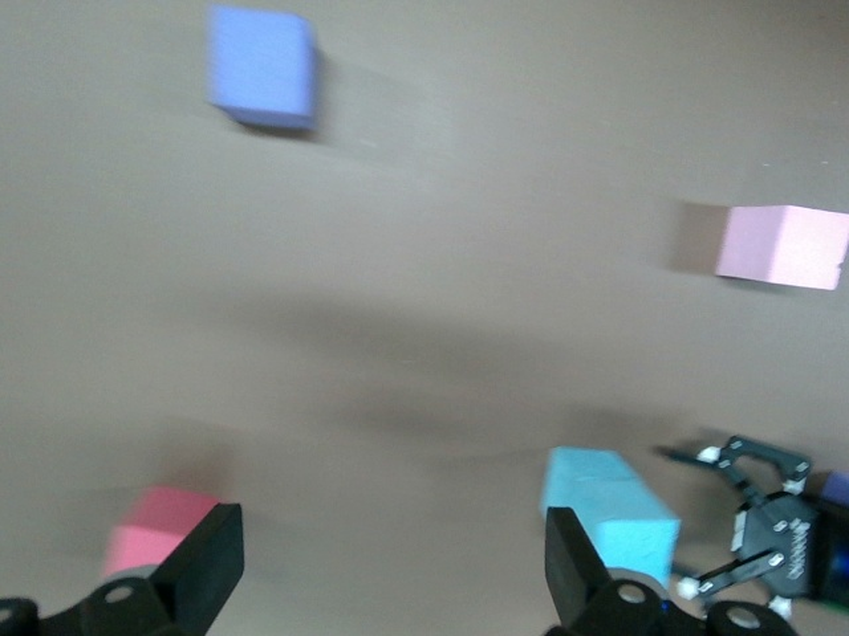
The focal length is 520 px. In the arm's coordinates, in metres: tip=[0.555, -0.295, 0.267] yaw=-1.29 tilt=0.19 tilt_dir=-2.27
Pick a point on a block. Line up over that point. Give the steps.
Block: at (776, 244)
Where the gripper would land: (381, 318)
Offset right in the picture ≈ 0.301 m
Offset up in the picture ≈ 0.060 m
Picture right, in the arm's axes = (cos(yaw), sin(yaw)) = (cos(-1.29), sin(-1.29)) = (0.277, -0.961)
Picture up, in the arm's axes = (-sin(yaw), cos(yaw)) = (0.961, 0.277)
Move = offset right * picture right + offset up * picture up = 0.301 * (0.277, -0.961) + 0.060 * (0.961, 0.277) = (0.141, -0.273) m
New position = tip + move = (0.555, -0.295) + (0.141, -0.273) = (0.696, -0.568) m
Length of the move = sqrt(0.141^2 + (-0.273)^2) = 0.307 m
Lined up before the move (within 0.02 m)? 0.307 >= 0.02, so no
